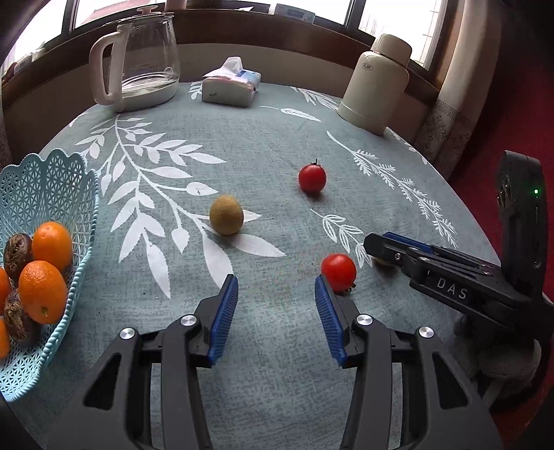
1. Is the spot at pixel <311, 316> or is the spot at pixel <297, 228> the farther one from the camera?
the spot at pixel <297, 228>
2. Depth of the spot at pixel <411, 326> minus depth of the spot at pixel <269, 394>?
0.041 meters
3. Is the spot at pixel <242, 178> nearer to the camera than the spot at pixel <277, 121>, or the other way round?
the spot at pixel <242, 178>
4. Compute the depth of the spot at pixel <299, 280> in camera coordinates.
0.150 meters
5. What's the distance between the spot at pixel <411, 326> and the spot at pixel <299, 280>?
0.105 meters
